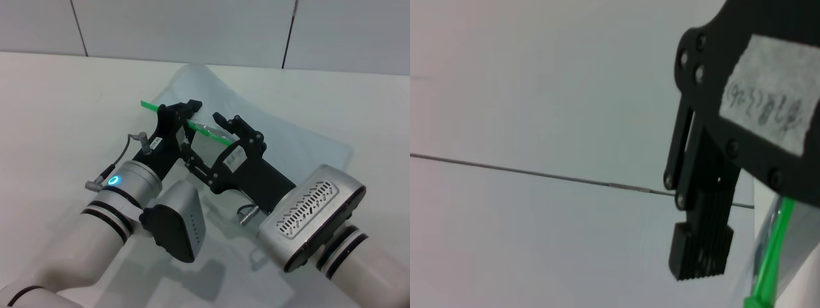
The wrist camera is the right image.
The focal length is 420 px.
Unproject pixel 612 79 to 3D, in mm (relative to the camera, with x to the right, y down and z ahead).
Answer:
(-3, -81, 455)

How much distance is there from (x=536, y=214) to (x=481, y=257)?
0.066 m

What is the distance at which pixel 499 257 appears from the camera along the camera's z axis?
1.381 ft

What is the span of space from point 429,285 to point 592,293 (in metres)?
0.156

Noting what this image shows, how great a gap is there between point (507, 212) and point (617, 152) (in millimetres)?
129

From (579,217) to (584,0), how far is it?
0.774ft

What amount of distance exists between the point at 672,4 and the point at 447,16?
0.243 metres

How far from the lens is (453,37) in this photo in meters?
0.449

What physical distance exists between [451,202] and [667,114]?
24.2cm

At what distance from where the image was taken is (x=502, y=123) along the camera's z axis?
0.443m

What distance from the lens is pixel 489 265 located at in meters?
0.418

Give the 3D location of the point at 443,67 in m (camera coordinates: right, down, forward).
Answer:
(-0.180, -0.091, 0.445)

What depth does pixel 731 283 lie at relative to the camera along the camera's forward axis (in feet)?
1.410

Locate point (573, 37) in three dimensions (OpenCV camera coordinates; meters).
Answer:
(-0.045, -0.127, 0.457)

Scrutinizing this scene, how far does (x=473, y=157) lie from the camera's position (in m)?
0.436

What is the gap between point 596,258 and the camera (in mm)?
427

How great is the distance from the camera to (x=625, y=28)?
463mm

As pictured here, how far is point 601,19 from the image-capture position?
46.2cm
